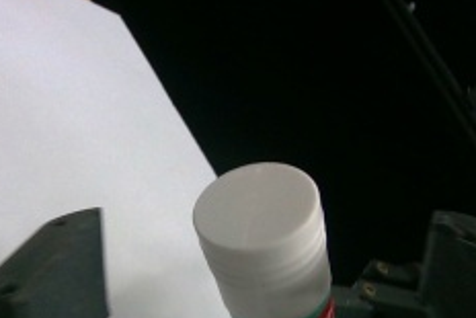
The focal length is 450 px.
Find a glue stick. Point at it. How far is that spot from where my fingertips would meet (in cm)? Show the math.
Where the fingertips would meet: pixel (261, 251), depth ≈ 11.4 cm
Glue stick: pixel (257, 212), depth ≈ 8.6 cm
Forward = object depth - fingertip depth = 8.6 - 11.4 = -2.8 cm
Right of the fingertips ≈ -0.3 cm
Down from the fingertips ≈ -0.9 cm
Distance = √(forward² + right² + down²) = √((-2.8)² + (-0.3)² + (-0.9)²) = 3.0 cm
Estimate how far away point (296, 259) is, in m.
0.085
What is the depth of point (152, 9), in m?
1.197
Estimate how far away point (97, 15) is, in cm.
46.6
